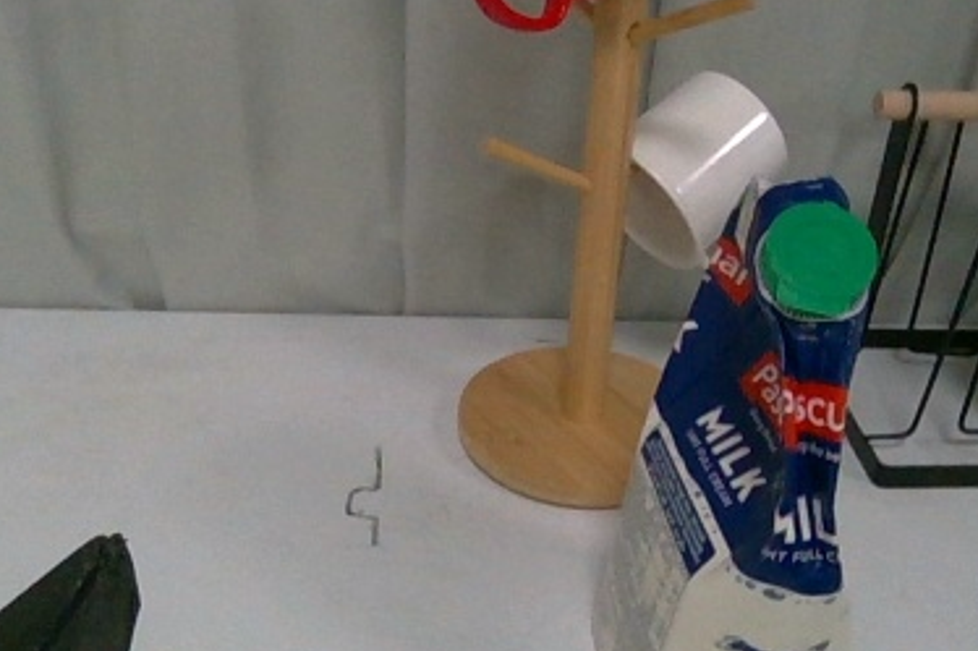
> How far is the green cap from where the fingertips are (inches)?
about 8.0 inches
